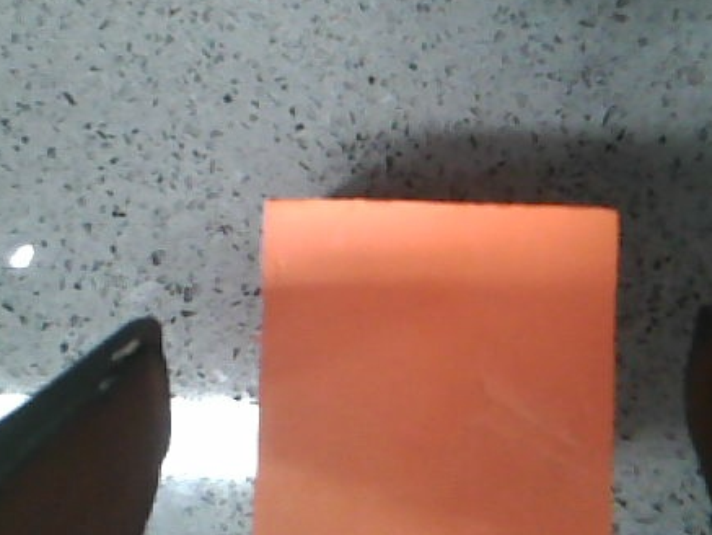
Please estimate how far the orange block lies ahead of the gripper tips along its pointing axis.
1.1 cm.
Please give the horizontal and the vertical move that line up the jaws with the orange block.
Left by 0.1 cm; down by 1.1 cm.
